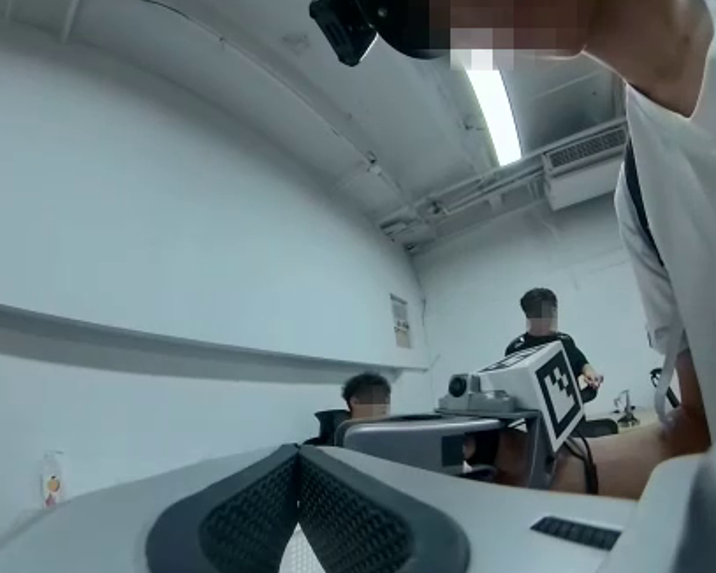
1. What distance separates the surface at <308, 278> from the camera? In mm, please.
Around 1873 millimetres.
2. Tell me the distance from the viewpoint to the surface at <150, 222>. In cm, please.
Looks like 98 centimetres.
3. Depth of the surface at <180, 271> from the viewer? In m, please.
It's 1.04 metres away.
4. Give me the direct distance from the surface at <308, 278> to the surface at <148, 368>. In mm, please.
approx 1207 millimetres
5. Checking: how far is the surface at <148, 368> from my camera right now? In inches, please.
The depth is 34 inches.
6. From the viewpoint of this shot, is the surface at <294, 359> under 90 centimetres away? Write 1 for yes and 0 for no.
0
